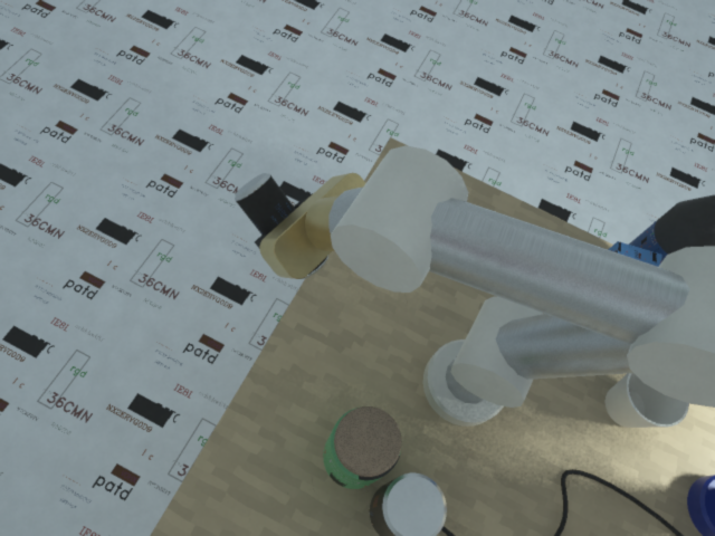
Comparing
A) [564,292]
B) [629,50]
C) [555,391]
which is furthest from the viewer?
[629,50]

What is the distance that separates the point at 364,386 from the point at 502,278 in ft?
1.281

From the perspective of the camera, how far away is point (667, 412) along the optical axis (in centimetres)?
80.9

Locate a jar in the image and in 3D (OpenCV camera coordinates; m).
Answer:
(362, 447), at (0.006, 0.199, 0.646)

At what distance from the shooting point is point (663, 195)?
6.575 ft

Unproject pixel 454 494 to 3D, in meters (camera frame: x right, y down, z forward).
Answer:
(0.128, 0.300, 0.772)

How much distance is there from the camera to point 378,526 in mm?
704

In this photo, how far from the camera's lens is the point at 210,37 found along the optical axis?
204.5 cm

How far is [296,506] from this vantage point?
741 mm

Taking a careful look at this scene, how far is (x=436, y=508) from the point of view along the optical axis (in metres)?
0.657

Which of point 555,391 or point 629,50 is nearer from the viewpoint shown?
point 555,391

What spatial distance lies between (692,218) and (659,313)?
37.6 centimetres

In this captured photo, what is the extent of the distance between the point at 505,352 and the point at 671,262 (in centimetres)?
20.4

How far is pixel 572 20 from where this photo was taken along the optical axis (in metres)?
2.330

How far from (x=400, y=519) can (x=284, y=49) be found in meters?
1.795

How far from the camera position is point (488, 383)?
2.171 ft

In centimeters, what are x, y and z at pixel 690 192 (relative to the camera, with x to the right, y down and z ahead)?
(116.2, -26.3, 202.7)

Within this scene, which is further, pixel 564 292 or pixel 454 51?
pixel 454 51

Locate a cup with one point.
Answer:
[645,403]

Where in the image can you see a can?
[408,507]
